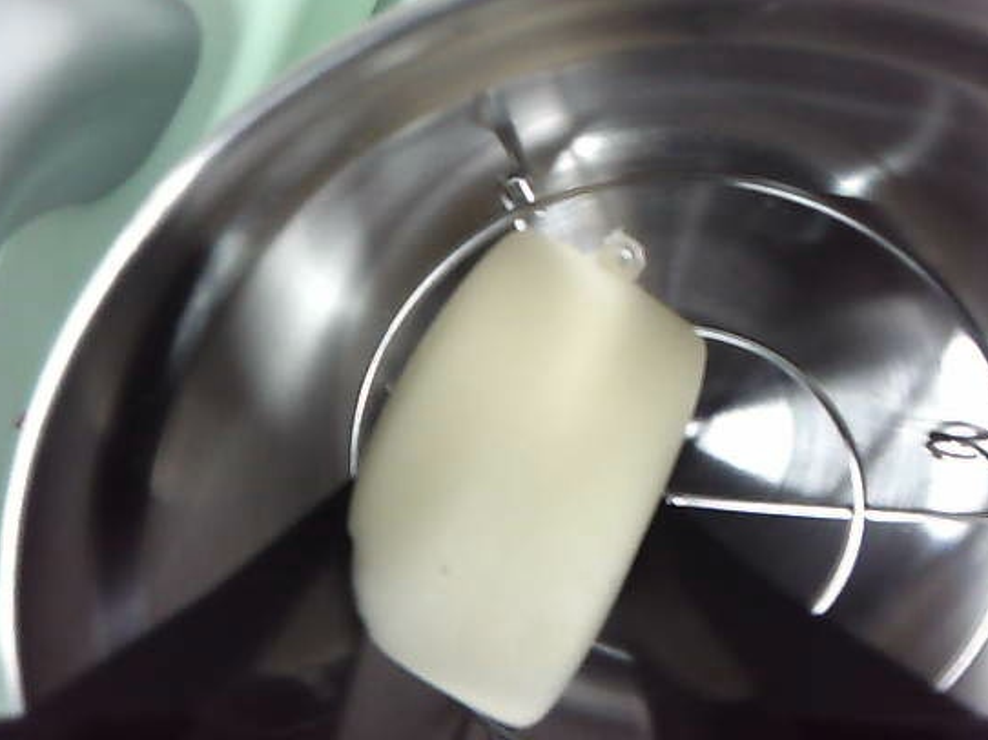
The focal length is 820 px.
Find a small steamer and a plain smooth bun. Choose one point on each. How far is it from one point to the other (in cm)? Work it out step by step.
Small steamer: at (241, 339), depth ≈ 11.8 cm
Plain smooth bun: at (522, 487), depth ≈ 9.1 cm
Offset in the image plane ≈ 4.2 cm
Depth offset = 11.8 − 9.1 = 2.7 cm
Total distance = √(offset in the image plane² + depth offset²) = √(4.2² + 2.7²) = 5.0 cm
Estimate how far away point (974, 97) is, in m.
0.100
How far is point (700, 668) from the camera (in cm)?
8.3
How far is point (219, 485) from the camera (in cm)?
11.9
